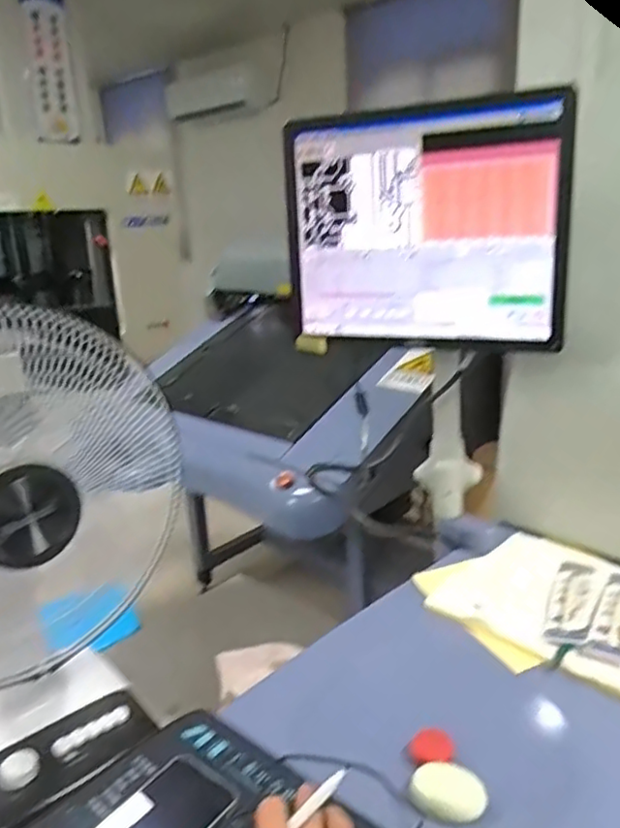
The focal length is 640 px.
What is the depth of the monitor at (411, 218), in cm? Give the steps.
Endpoints: (286, 218), (570, 218)
Physical size ~ 37.1 cm
Apparent size = 570 - 286 = 284 px
Depth = focal length * physical size / apparent size = 640 * 37.1 / 284 = 83.6 cm
